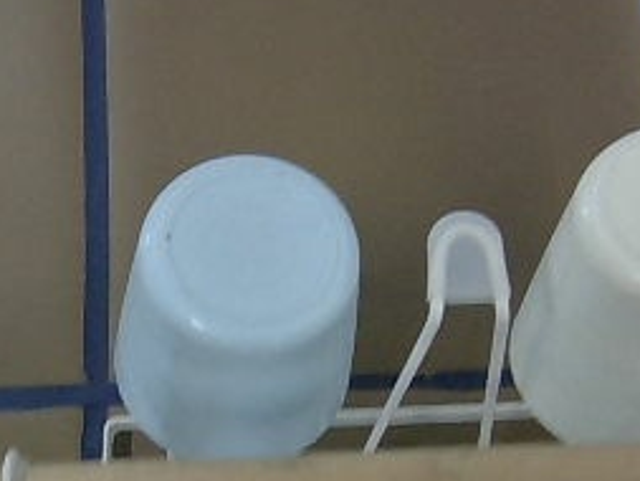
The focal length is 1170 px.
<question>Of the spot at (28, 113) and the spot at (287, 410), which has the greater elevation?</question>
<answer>The spot at (287, 410).</answer>
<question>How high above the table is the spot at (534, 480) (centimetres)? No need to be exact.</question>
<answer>About 17 centimetres.</answer>
